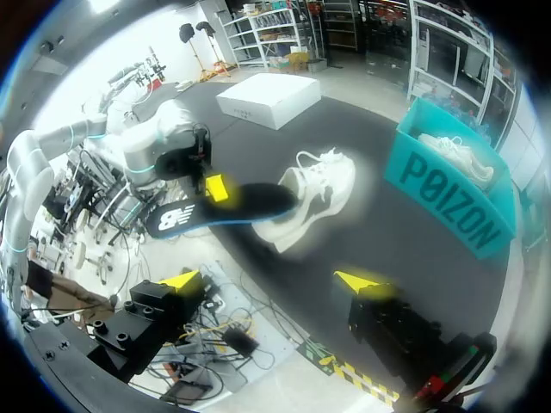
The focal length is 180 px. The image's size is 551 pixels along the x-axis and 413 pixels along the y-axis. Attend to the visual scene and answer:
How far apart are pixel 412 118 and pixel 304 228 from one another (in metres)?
0.491

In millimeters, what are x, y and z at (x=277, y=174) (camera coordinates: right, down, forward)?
(23, -95, 498)

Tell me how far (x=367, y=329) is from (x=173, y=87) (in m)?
2.641

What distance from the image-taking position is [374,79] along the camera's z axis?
7.143ft

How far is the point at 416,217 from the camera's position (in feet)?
1.096

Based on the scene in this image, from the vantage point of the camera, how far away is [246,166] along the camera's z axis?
0.544 meters

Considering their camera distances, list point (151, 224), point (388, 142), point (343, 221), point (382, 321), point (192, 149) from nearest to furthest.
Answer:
1. point (382, 321)
2. point (151, 224)
3. point (192, 149)
4. point (343, 221)
5. point (388, 142)

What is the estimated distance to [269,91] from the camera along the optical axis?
594 mm

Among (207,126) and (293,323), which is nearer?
(207,126)

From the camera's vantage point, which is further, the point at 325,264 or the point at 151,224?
the point at 325,264

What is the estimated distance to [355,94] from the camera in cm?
197.5

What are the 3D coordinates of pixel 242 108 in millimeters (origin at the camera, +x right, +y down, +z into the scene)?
(-109, -401, 648)

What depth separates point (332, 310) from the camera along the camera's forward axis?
298mm

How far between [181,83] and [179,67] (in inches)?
114.14

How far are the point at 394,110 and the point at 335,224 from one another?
7.669ft

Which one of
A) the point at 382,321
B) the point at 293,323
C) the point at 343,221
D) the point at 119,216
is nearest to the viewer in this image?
the point at 382,321

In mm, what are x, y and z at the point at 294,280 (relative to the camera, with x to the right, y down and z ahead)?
(50, 147, 348)

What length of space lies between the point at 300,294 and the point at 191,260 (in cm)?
118.6

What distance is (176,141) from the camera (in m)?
0.296

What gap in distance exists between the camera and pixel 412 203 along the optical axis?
352 mm

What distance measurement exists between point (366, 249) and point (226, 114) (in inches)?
31.39

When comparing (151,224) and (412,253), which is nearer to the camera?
(151,224)

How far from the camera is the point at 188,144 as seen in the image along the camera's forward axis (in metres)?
0.288
